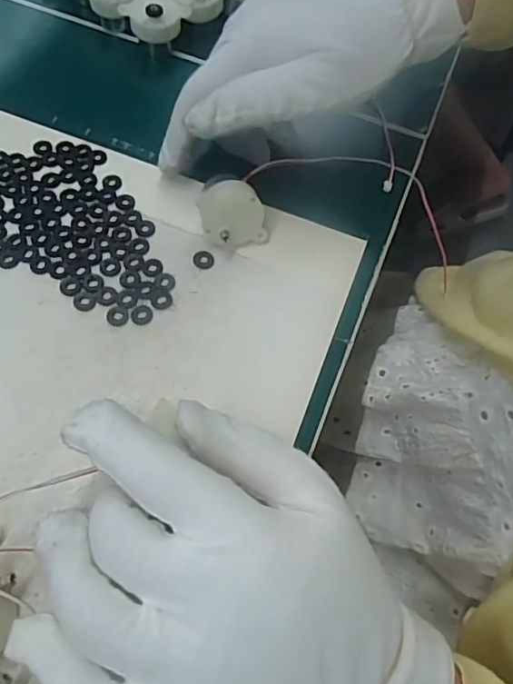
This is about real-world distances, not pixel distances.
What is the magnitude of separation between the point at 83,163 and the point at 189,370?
14.2cm

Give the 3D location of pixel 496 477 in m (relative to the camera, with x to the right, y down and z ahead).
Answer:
(0.115, 0.066, 0.266)

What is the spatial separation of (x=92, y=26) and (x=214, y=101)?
0.18 m

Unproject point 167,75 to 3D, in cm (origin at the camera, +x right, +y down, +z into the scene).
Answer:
(-6.0, -17.4, 33.9)

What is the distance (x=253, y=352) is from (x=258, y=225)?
6.9cm

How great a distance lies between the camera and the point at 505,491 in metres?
0.26

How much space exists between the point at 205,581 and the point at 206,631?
0.01 m

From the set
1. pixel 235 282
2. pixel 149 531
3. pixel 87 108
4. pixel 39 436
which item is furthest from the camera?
pixel 87 108

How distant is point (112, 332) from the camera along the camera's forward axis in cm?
25.4

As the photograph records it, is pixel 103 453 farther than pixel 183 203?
No

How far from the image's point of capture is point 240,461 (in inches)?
7.76

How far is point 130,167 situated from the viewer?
0.984 feet

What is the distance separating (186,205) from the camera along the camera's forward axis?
0.29m

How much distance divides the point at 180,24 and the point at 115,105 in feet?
0.23

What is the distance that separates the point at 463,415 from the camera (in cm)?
28.1

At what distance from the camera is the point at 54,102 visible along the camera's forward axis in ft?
1.04

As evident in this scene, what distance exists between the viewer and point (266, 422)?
0.790 feet

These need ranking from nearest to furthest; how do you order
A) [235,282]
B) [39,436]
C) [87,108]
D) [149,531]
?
1. [149,531]
2. [39,436]
3. [235,282]
4. [87,108]

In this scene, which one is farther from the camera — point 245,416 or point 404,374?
point 404,374

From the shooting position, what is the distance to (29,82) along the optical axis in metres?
0.33

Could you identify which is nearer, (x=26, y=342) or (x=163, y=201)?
(x=26, y=342)

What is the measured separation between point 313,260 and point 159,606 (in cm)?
18.4

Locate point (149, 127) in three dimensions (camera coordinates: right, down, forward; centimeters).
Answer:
(-6.6, -12.9, 31.2)
